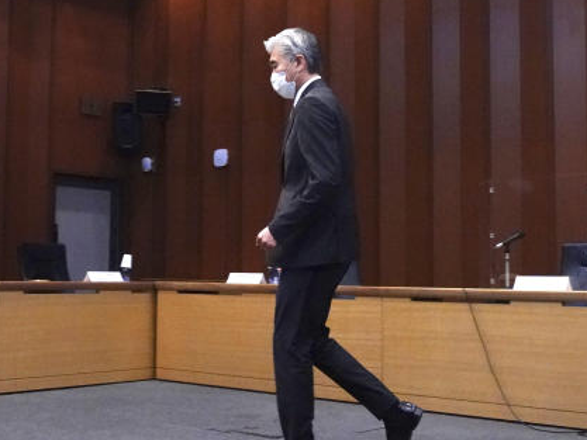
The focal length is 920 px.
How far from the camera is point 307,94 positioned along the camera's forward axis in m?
2.98

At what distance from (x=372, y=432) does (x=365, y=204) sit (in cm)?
381

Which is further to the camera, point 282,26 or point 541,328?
point 282,26

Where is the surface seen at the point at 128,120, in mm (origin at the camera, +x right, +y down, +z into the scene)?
(-1635, -992, 9078)

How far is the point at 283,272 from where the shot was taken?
297 cm

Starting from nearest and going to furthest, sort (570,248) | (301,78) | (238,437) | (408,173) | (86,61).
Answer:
(301,78), (238,437), (570,248), (408,173), (86,61)

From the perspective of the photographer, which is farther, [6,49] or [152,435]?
[6,49]

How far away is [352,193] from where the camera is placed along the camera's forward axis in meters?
3.02

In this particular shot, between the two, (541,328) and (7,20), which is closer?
(541,328)

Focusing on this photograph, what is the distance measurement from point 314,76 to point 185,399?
2.52 metres

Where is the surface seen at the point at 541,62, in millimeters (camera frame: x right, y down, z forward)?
(1812, -1157, 6838)

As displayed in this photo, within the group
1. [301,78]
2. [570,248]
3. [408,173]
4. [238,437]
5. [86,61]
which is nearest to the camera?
[301,78]

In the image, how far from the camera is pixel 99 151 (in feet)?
29.8

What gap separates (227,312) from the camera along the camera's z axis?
566 centimetres

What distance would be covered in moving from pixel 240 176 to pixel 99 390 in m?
3.44

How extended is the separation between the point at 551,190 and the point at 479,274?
0.81m

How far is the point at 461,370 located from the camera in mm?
4628

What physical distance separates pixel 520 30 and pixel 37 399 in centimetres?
437

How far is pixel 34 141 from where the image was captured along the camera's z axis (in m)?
8.51

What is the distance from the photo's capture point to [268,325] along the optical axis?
17.9ft

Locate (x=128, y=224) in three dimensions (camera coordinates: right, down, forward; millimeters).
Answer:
(-1671, 42, 9289)

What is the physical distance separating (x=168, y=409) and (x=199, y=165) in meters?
4.48

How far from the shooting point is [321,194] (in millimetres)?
2853
